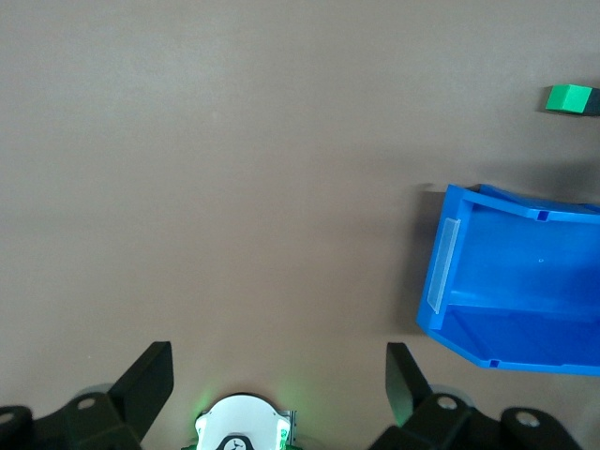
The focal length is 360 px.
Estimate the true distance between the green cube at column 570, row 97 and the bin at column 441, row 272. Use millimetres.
303mm
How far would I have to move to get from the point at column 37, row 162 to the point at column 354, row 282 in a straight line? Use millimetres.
544mm
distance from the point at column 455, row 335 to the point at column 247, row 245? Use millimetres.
365mm
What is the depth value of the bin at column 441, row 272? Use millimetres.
562mm
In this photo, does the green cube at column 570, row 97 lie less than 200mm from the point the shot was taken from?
no
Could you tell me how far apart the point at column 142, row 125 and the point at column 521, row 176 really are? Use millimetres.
596mm
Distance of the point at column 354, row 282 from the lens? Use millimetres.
631mm
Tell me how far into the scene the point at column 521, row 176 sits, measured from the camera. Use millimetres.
576mm
